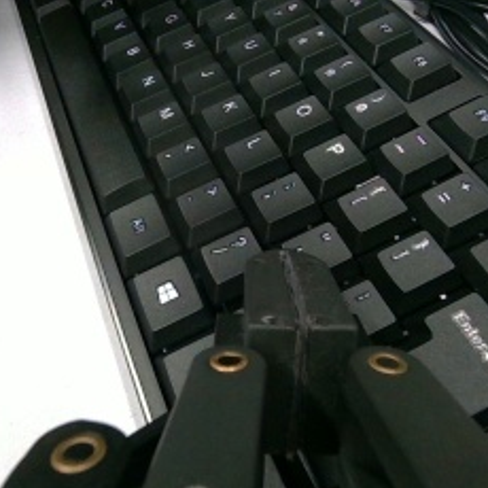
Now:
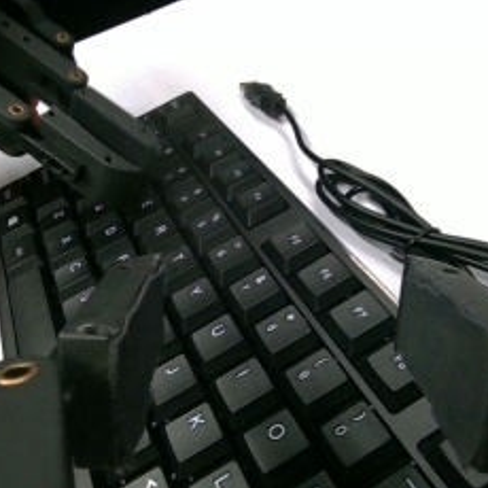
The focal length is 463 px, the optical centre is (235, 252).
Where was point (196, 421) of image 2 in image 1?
[230, 106]
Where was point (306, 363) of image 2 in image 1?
[333, 64]
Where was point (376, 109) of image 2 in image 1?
out of view
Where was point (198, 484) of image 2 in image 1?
[232, 146]
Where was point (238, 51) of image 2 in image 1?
out of view
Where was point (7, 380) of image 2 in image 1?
on the gripper
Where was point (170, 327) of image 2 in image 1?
[204, 46]
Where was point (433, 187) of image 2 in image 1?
out of view
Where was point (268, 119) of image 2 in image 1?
out of view
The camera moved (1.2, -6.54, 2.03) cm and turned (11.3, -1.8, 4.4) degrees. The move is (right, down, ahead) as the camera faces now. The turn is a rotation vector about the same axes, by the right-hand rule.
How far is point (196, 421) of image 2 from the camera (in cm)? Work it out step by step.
Same point in image 1: (230, 106)
Lens distortion: small
With the camera's turn undone = (230, 106) rotated by (-11.3, 1.8, -4.4) degrees = (237, 202)
Disparity in y = 202 - 421 = -219 px
Pixels from centre = 202 - 252 = -50 px
Depth = (focal length * move down - pixels from centre * move ahead) / disparity = (463 * (-6.54) - (-50) * 2.03) / (-219) = (-3028.02 - (-101.5)) / (-219) = -2926.52 / (-219) = 13.4 cm
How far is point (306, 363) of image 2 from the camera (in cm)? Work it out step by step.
Same point in image 1: (333, 64)
Lens distortion: small
With the camera's turn undone = (333, 64) rotated by (-11.3, 1.8, -4.4) degrees = (332, 156)
Disparity in y = 156 - 363 = -207 px
Pixels from centre = 156 - 252 = -96 px
Depth = (focal length * move down - pixels from centre * move ahead) / disparity = (463 * (-6.54) - (-96) * 2.03) / (-207) = (-3028.02 - (-194.88)) / (-207) = -2833.14 / (-207) = 13.7 cm
